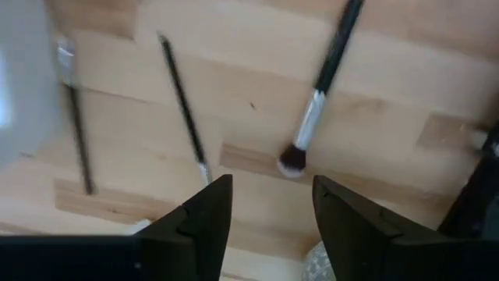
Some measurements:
Looking at the image, the silver ferrule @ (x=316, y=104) is positioned relative to the paintbrush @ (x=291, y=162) in this vertical direction: up.
Best lateral move for the gripper to clear the silver ferrule: left.
In the image, the sideways direction away from the paintbrush for the gripper is left.
